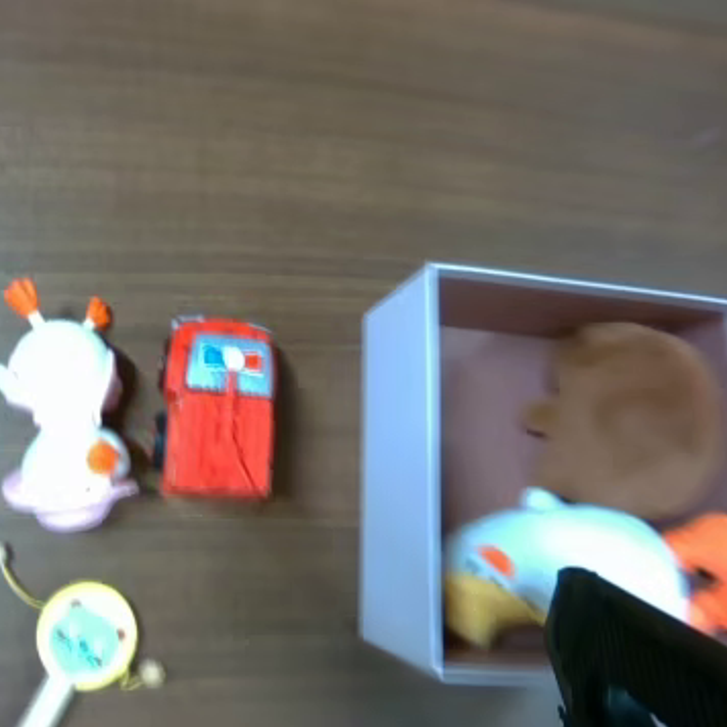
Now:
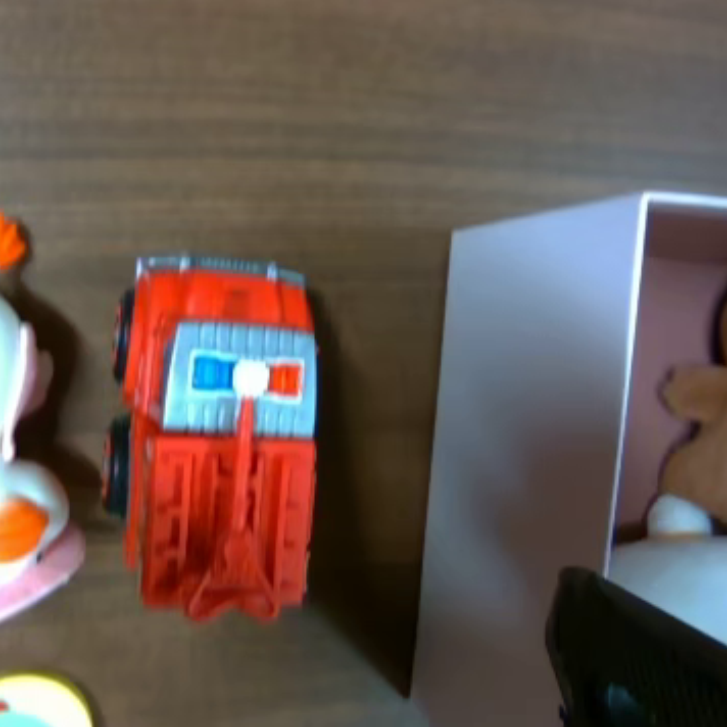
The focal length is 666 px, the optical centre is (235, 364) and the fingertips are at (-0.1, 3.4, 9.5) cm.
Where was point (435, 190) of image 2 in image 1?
[353, 292]
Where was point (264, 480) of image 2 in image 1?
[242, 418]
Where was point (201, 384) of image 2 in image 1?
[207, 362]
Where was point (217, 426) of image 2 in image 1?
[216, 386]
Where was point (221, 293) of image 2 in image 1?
[220, 328]
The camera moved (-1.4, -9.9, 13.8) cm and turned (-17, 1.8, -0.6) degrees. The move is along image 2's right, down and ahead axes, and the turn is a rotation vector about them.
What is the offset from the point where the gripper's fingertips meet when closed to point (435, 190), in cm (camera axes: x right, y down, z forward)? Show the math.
Same point in image 1: (353, 292)
Lens distortion: small
Corrected for the turn = (353, 292) rotated by (17, -1.8, 0.6) degrees = (342, 81)
Disparity in y = 81 - 190 = -109 px
Pixels from centre = 81 - 364 = -283 px
Depth = (focal length · move down - pixels from centre · move ahead) / disparity = (666 · (-9.9) - (-283) · 13.8) / (-109) = (-6593.4 - (-3905.4)) / (-109) = -2688 / (-109) = 24.7 cm
Right of the camera = (x - centre x) · depth / focal length = (435 - 235) · 24.7 / 666 = 7.4 cm
Down from the camera = (y - centre y) · depth / focal length = (190 - 364) · 24.7 / 666 = -6.5 cm
Offset = (right, down, depth) - fingertips = (7.4, -6.5, 24.7) - (-0.1, 3.4, 9.5) = (7.5, -9.9, 15.2) cm
Between the fingers? no
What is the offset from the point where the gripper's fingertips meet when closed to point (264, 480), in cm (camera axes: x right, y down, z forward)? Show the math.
Same point in image 1: (242, 418)
Lens distortion: small
Corrected for the turn = (242, 418) rotated by (17, -1.8, 0.6) degrees = (221, 218)
Disparity in y = 218 - 480 = -262 px
Pixels from centre = 218 - 364 = -146 px
Depth = (focal length · move down - pixels from centre · move ahead) / disparity = (666 · (-9.9) - (-146) · 13.8) / (-262) = (-6593.4 - (-2014.8)) / (-262) = -4578.6 / (-262) = 17.5 cm
Right of the camera = (x - centre x) · depth / focal length = (264 - 235) · 17.5 / 666 = 0.8 cm
Down from the camera = (y - centre y) · depth / focal length = (480 - 364) · 17.5 / 666 = 3.0 cm
Offset = (right, down, depth) - fingertips = (0.8, 3.0, 17.5) - (-0.1, 3.4, 9.5) = (0.9, -0.4, 8.0) cm
Between the fingers? no
